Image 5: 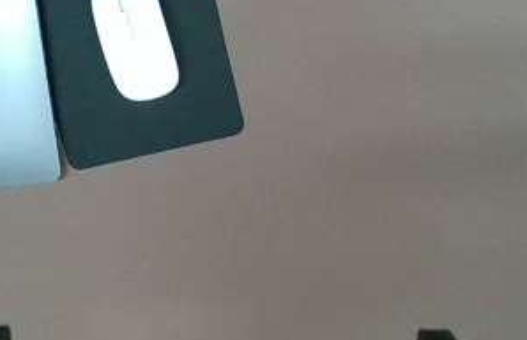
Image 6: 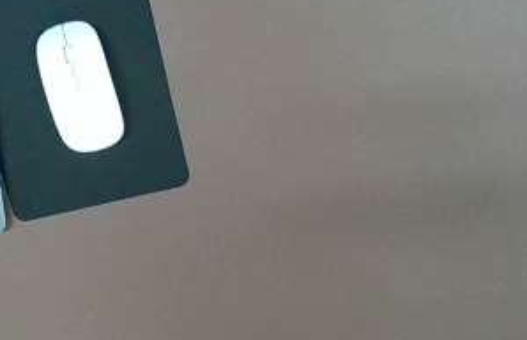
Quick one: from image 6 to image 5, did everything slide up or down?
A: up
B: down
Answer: A
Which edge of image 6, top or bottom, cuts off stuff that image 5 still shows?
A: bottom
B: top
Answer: A
